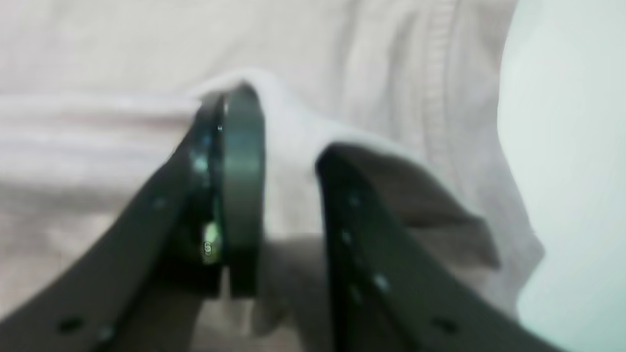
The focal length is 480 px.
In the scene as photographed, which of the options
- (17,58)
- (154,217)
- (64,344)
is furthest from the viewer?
(17,58)

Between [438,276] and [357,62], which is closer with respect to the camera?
[438,276]

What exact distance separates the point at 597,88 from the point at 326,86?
10.8cm

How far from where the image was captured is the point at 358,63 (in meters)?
0.17

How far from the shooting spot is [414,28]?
17.4 cm

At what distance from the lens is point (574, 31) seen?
0.19 m

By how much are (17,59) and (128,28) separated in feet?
0.13

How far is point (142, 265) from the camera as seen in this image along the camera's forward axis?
2.70 inches

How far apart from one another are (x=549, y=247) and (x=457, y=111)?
0.06 m

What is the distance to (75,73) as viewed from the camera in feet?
0.54

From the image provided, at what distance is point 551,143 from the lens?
0.19 metres

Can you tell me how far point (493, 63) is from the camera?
0.590 ft

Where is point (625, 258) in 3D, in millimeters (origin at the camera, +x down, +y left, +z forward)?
(31, -118, 190)

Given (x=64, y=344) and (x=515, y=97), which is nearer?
(x=64, y=344)

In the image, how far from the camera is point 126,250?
72 mm

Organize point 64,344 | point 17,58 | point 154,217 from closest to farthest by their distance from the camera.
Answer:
1. point 64,344
2. point 154,217
3. point 17,58

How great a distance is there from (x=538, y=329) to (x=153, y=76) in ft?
0.55

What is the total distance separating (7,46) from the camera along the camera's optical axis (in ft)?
0.54

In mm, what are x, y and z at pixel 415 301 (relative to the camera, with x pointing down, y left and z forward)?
(17, -14, 65)

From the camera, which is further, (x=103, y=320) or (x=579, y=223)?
(x=579, y=223)

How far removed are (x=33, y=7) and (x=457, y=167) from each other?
0.531 ft

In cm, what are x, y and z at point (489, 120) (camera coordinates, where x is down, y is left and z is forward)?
(-2.0, -6.4, 17.9)

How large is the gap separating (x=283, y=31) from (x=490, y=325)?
13.4 cm
